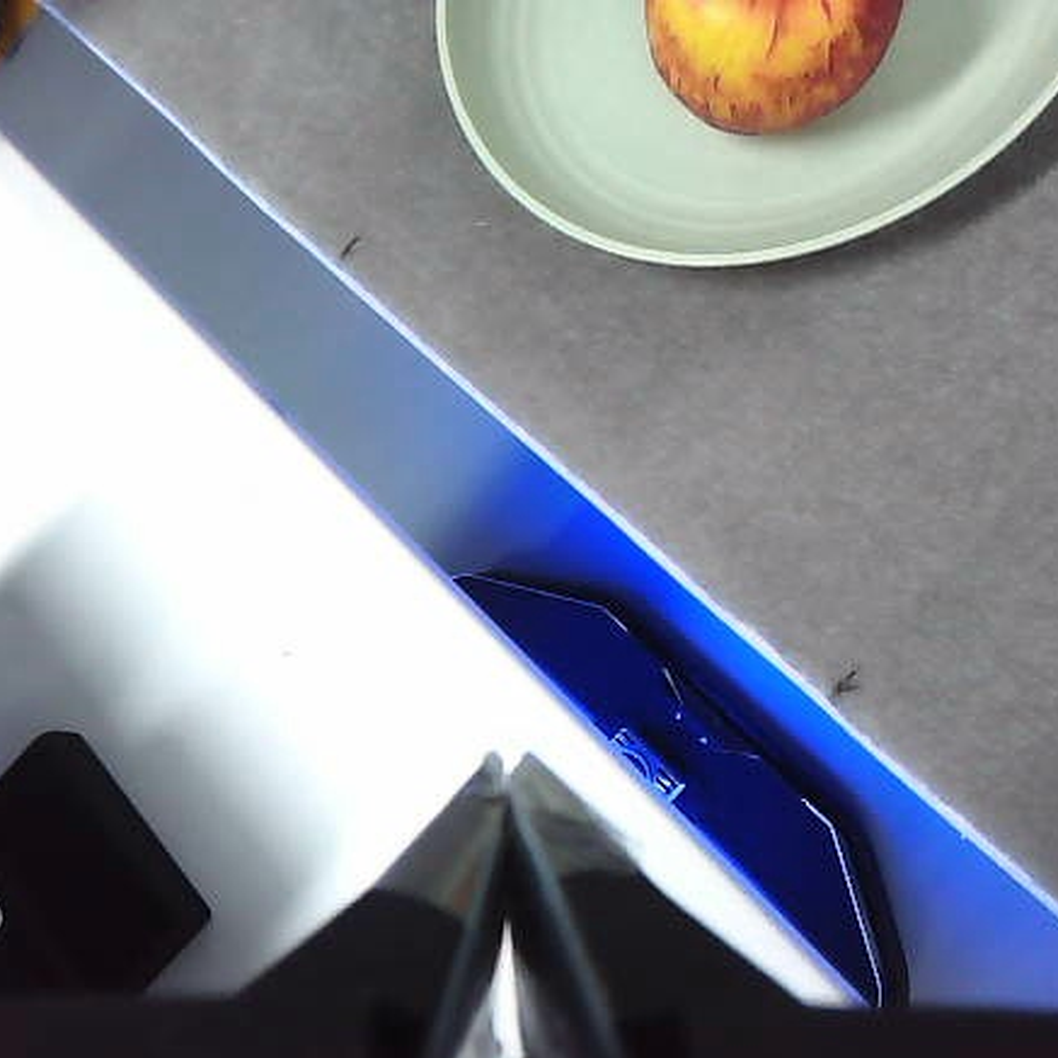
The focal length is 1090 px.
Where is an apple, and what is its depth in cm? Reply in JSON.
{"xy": [771, 52], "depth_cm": 27.8}
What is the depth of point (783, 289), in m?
0.324
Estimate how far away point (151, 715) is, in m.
0.368
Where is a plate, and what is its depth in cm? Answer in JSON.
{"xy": [591, 131], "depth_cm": 35.2}
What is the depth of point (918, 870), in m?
0.921
